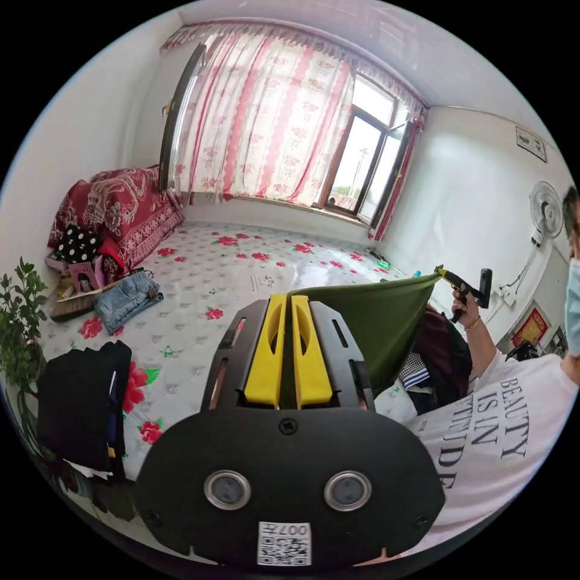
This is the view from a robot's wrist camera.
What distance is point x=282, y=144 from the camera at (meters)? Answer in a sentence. Point x=282, y=144 sits about 1.37 metres away.
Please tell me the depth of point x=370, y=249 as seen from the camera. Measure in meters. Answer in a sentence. I'd say 2.54 metres.
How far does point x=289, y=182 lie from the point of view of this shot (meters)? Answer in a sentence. It's roughly 1.69 metres from the lens.
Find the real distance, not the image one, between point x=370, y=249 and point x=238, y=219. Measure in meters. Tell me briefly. Close to 2.03 metres.
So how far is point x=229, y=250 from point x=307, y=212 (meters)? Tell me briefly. Somewhere around 1.11 metres.
